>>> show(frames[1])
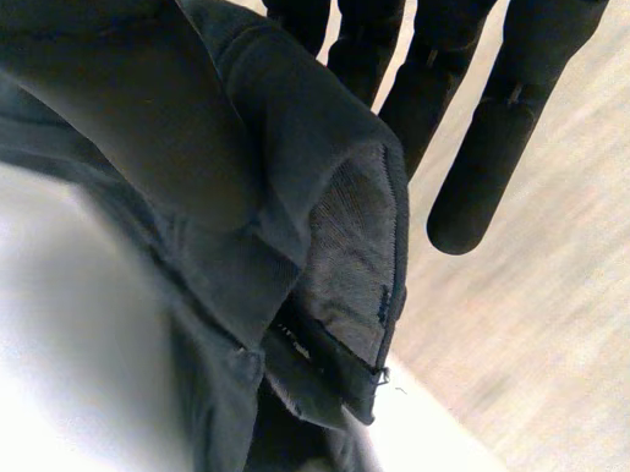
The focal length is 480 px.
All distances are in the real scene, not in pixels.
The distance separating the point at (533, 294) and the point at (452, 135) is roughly 0.197 m.
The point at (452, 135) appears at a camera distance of 0.559 m.
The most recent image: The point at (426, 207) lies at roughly 0.589 m from the camera.
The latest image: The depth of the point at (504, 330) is 0.525 m.
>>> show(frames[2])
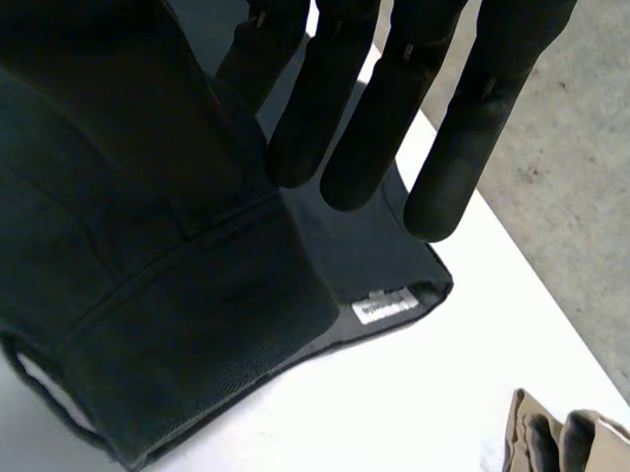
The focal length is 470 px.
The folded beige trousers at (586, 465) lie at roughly 0.313 m from the camera.
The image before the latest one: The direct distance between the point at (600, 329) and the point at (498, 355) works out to 0.103 m.
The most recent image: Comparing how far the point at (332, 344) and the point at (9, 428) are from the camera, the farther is the point at (332, 344).
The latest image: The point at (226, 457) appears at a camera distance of 0.219 m.
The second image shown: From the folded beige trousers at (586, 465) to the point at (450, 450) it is 0.084 m.
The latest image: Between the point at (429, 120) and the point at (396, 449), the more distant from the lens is the point at (429, 120).
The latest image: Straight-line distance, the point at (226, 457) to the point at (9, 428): 0.093 m.
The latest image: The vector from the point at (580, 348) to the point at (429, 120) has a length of 0.390 m.
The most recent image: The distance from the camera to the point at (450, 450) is 0.328 m.
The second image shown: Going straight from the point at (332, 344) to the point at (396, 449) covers 0.074 m.
